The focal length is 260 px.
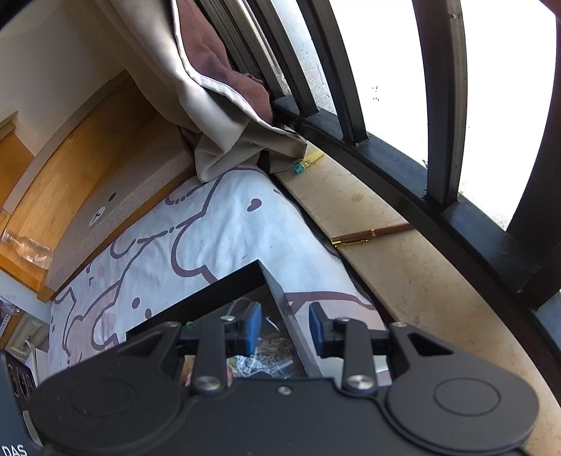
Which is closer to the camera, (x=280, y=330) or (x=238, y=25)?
(x=280, y=330)

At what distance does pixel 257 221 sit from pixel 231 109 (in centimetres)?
19.8

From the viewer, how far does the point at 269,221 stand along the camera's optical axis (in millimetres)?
380

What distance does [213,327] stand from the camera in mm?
86

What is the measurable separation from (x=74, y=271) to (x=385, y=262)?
0.704 metres

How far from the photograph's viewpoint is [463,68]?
0.112m

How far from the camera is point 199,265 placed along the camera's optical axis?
1.223 feet

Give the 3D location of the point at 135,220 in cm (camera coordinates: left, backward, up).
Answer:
(34.1, -52.3, 5.2)

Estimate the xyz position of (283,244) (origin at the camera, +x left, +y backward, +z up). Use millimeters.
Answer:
(4, -350, -2)

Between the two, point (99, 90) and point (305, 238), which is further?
point (99, 90)

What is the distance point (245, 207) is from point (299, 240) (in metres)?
0.113

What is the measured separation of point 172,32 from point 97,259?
520 millimetres

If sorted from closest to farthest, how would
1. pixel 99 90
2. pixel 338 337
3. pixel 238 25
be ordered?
1. pixel 338 337
2. pixel 238 25
3. pixel 99 90

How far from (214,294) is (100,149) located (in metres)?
0.752

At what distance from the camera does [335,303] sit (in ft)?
0.940

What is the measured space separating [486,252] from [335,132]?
0.846 ft

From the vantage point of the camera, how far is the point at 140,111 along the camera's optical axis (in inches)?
30.02

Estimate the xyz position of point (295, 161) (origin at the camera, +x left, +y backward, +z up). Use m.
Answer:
(-0.019, -0.496, 0.160)

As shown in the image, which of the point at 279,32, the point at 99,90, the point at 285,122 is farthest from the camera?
the point at 99,90

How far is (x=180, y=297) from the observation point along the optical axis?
1.148 feet

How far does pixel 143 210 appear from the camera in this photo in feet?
1.700

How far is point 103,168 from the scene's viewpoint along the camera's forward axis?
2.246 ft

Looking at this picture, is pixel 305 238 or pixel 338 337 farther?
pixel 305 238
